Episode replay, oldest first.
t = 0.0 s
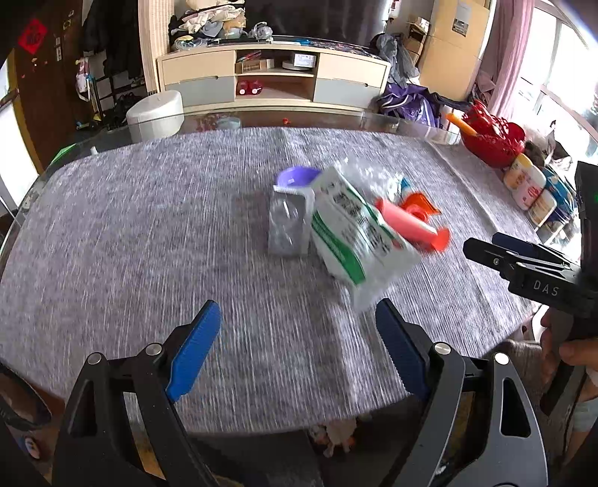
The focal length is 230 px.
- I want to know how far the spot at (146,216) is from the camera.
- Close to 8.5 in.
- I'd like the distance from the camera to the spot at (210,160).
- It's about 11.2 in away.
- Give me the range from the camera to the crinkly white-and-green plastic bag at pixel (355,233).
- Roughly 7.2 in.
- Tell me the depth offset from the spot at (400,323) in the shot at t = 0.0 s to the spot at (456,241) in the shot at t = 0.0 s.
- It's 6.2 in deeper.
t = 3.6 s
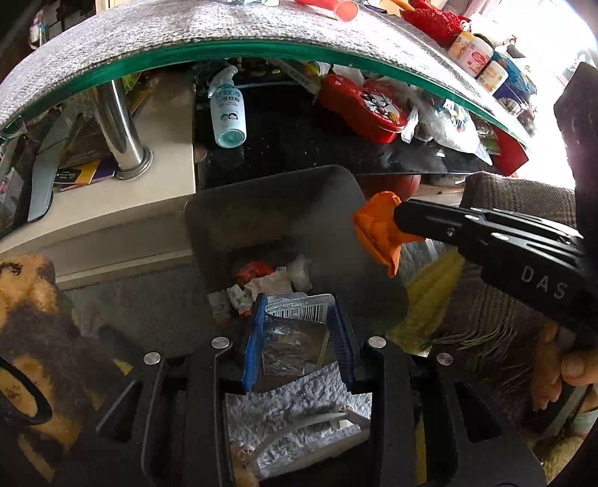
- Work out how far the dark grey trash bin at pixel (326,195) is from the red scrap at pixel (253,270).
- Around 4.4 in, point to point.
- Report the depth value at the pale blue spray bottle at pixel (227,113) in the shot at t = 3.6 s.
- I'd say 9.1 in.
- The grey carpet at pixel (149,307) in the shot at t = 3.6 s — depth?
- It's roughly 13.5 in from the lens.
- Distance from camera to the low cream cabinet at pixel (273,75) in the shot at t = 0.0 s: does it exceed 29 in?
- Yes.
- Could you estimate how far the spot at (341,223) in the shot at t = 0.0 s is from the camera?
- 7.6 in or so.
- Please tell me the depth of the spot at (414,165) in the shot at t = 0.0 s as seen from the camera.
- It's 13.4 in away.
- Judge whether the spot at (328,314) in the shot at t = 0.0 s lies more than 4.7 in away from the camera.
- Yes.
